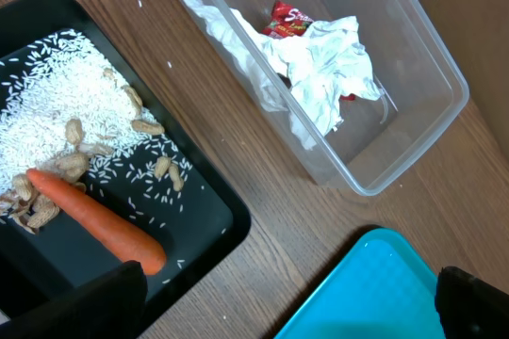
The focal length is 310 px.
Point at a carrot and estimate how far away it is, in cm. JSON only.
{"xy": [128, 243], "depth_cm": 26.4}
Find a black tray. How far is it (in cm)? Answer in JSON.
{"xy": [42, 264], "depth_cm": 26.3}
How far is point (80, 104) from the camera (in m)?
0.281
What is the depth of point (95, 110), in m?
0.285
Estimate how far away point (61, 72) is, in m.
0.280
